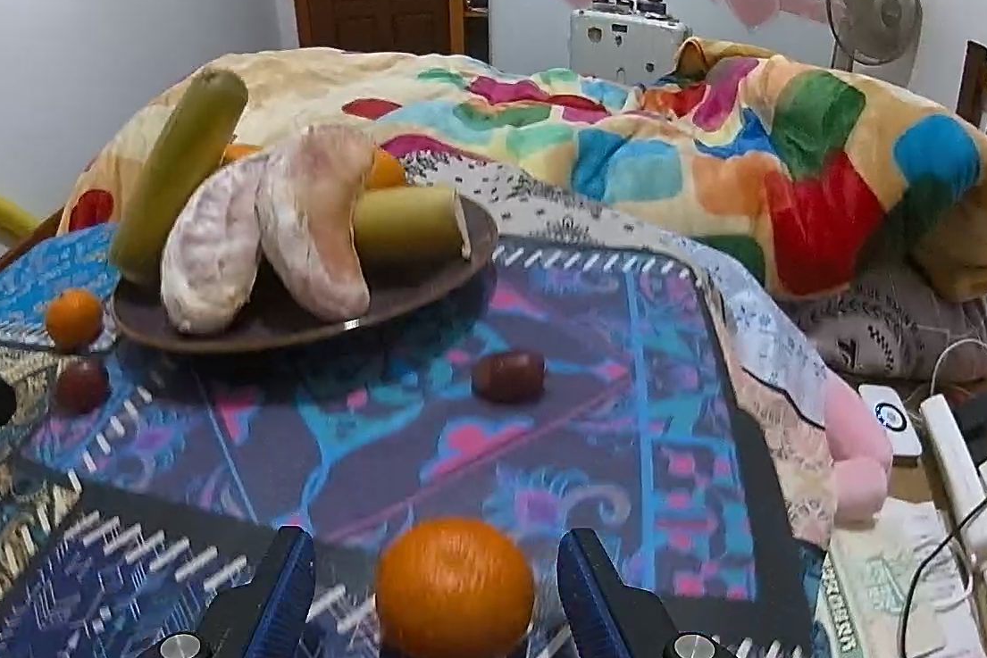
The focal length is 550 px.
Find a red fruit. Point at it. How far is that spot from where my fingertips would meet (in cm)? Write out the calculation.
Where the fingertips would meet: at (437, 560), depth ≈ 12.9 cm
Red fruit: at (509, 376), depth ≈ 19.2 cm
Ahead = object depth − fingertip depth = 19.2 − 12.9 = 6.3 cm
Right of the fingertips ≈ 2.6 cm
Down from the fingertips ≈ -4.8 cm
Straight-line distance = √(ahead² + right² + down²) = √(6.3² + 2.6² + (-4.8)²) = 8.3 cm
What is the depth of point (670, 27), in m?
1.238
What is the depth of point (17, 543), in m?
0.149
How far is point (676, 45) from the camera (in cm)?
126.5
